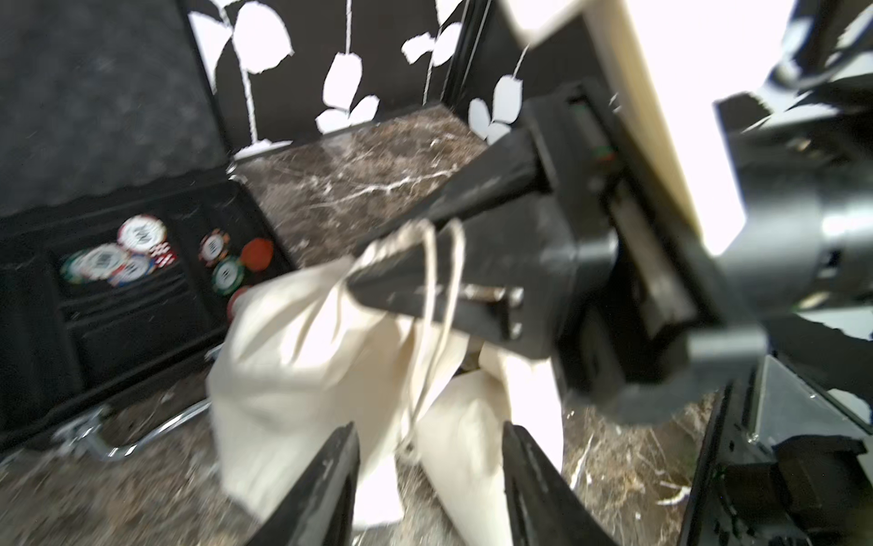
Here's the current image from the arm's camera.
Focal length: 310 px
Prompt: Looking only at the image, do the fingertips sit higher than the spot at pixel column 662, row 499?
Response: Yes.

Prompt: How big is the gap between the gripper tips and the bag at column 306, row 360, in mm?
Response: Around 61 mm, I'd say.

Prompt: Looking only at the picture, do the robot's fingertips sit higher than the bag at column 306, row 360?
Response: No.

